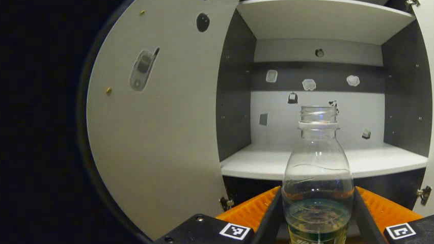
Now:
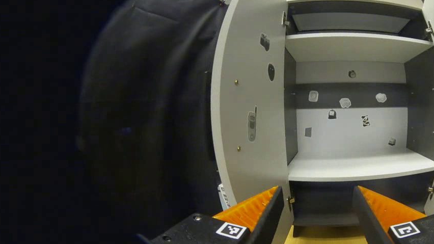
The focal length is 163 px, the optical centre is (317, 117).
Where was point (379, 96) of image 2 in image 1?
[350, 78]
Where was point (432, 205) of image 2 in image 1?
[422, 209]
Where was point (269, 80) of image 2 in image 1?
[197, 31]
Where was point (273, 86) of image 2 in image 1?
[202, 39]
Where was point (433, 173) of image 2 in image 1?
[421, 171]
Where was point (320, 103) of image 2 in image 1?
[279, 84]
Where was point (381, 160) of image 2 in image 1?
[353, 155]
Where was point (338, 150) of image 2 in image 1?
[300, 142]
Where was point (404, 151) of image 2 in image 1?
[381, 146]
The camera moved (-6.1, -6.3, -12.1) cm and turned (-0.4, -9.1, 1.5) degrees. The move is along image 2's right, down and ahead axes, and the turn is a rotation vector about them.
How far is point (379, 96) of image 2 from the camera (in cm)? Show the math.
Same point in image 1: (350, 78)
Lens distortion: too large to triangulate
Estimated depth ≈ 66.0 cm
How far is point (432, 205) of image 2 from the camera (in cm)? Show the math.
Same point in image 1: (422, 209)
Lens distortion: too large to triangulate
Estimated depth ≈ 35.8 cm
